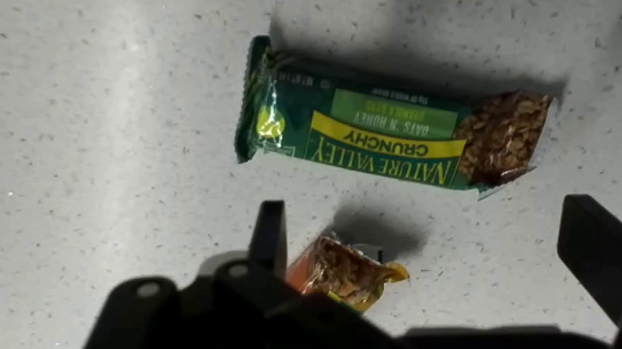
Q: need distance pixel (11, 259) to pixel (122, 114)
In metres, please.
A: 0.117
Q: how much further back is pixel (9, 276) compared to pixel (121, 322)
In metres, please.
A: 0.195
Q: Say the depth of pixel (122, 114). In metres, please.
A: 0.238
Q: What's the camera's distance to pixel (329, 116)? In metres, please.
A: 0.211
Q: Tell me the distance between pixel (121, 322) and pixel (479, 61). In metres, please.
A: 0.180
